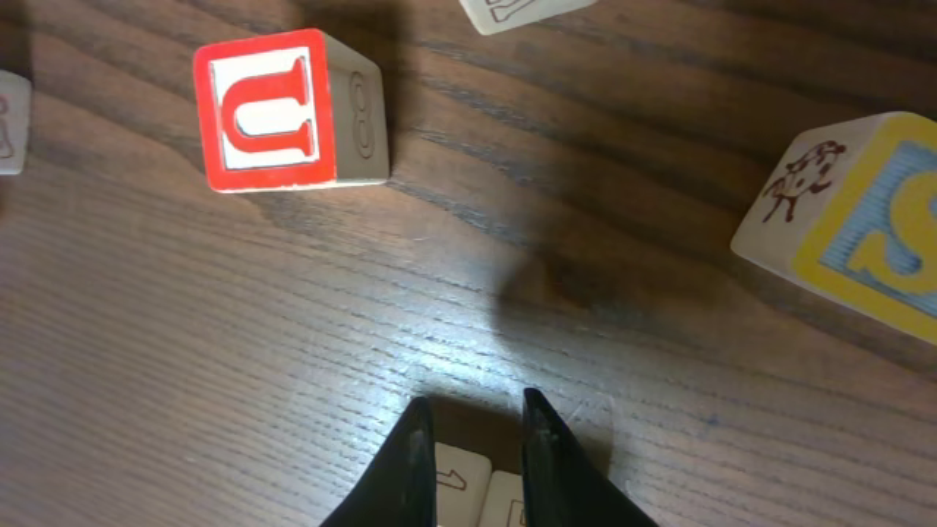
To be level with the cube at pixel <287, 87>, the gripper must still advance 2.8 centimeters.
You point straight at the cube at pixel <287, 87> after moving 3.5 centimeters to the left and 6.4 centimeters up.
